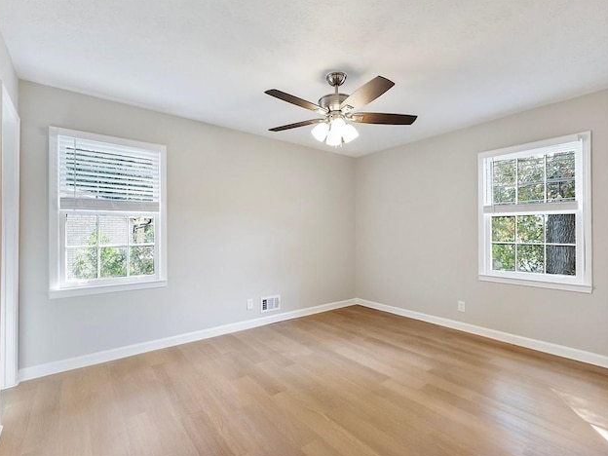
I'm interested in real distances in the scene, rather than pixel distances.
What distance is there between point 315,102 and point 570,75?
2.21 meters

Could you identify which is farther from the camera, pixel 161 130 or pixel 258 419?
pixel 161 130

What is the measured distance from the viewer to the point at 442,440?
1.86 metres

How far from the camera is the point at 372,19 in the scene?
1.84m

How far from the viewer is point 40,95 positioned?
8.72ft

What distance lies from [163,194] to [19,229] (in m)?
1.22

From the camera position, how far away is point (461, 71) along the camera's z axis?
2469mm

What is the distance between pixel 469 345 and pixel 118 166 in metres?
4.24

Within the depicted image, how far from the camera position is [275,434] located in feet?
6.29

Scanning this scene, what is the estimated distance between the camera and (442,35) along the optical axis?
200 cm

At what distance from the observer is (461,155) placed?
3.89 metres

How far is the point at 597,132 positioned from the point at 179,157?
168 inches

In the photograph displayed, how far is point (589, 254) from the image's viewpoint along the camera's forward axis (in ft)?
9.53

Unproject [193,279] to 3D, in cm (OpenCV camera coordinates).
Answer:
(-131, 60, 351)

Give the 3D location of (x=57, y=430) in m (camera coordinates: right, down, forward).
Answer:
(-1.61, 1.32, 1.93)

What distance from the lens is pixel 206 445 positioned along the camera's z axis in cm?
181

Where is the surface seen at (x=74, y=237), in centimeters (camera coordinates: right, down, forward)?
(-220, 9, 283)

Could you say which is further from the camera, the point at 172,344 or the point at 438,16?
the point at 172,344

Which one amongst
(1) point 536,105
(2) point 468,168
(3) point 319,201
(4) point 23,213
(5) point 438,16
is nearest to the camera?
(5) point 438,16

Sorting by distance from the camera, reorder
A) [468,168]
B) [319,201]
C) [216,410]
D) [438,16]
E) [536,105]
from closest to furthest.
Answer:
[438,16], [216,410], [536,105], [468,168], [319,201]

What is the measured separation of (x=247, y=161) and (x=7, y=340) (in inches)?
114

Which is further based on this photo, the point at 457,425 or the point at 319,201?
the point at 319,201

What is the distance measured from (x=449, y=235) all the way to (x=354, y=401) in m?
2.65
